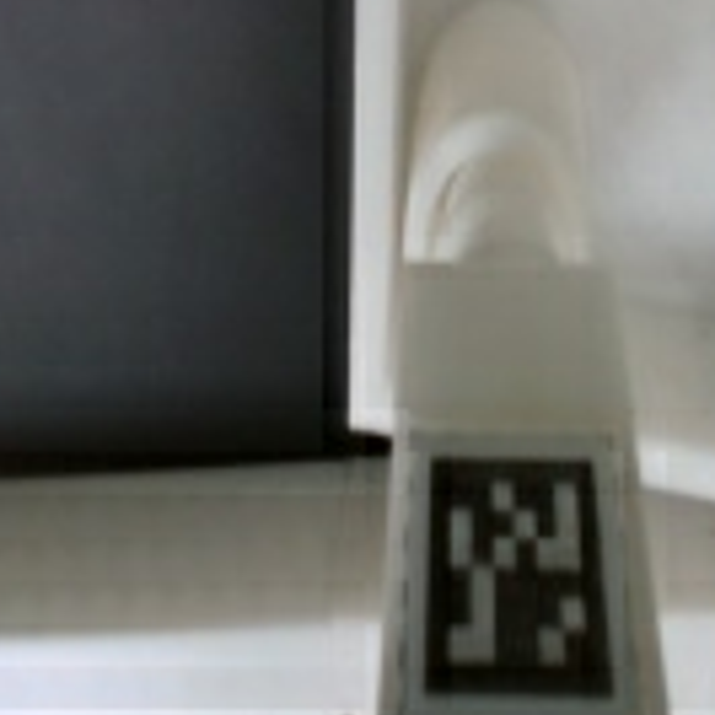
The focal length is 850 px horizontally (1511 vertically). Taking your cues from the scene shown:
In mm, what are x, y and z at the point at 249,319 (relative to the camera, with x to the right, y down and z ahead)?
(-24, -5, 197)

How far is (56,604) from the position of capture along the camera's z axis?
7.91 inches

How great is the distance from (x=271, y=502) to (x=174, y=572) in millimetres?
23

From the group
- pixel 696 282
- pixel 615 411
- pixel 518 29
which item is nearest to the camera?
pixel 615 411

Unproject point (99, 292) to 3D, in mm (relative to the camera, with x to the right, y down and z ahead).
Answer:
(-58, -8, 200)

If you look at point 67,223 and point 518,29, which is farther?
point 67,223

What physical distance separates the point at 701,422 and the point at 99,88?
0.416 feet

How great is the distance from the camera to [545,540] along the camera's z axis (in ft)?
0.26

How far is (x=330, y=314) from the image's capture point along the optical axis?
19.4 centimetres

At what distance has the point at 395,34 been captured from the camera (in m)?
0.13

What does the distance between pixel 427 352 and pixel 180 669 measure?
12.0cm

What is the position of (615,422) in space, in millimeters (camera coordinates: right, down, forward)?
(27, 4, 85)

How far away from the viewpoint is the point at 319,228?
186 mm

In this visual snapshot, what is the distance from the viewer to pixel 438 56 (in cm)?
15.7

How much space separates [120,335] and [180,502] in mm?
26

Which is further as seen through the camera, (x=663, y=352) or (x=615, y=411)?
(x=663, y=352)

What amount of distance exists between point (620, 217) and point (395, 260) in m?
0.05

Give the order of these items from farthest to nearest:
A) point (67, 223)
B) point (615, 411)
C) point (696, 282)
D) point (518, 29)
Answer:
point (67, 223)
point (696, 282)
point (518, 29)
point (615, 411)

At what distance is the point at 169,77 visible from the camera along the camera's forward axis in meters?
0.18

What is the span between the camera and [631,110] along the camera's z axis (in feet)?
0.53

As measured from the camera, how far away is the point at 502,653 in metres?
0.07

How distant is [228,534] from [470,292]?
118 millimetres
